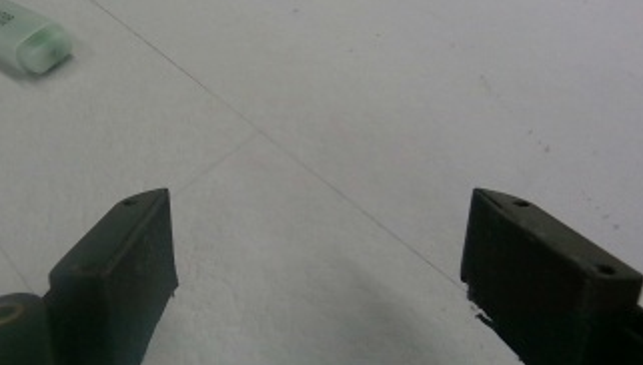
1. Is point (435,87) or point (71,105) the nearer one?
Point (71,105) sits closer.
2. distance from camera to point (243,57)?
I'd say 18.6 cm.
3. Along the camera's viewing axis, how much farther is point (599,187) than point (63,333)?
10.5 cm, approximately.
4. Camera-to-point (141,317) range?
Roughly 7.5 cm.
